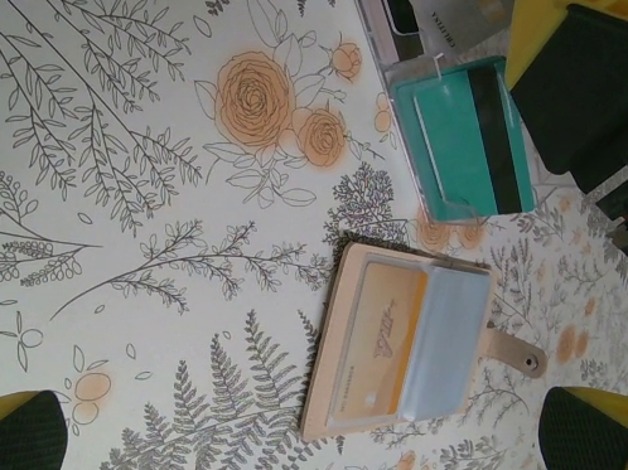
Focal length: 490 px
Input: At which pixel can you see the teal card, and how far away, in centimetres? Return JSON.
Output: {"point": [471, 137], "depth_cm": 25.4}
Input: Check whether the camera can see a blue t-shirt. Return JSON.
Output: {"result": false}
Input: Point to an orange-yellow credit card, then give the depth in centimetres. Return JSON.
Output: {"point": [382, 339], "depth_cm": 27.3}
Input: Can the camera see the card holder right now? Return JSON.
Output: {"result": true}
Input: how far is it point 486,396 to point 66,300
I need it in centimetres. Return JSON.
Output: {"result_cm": 32.3}
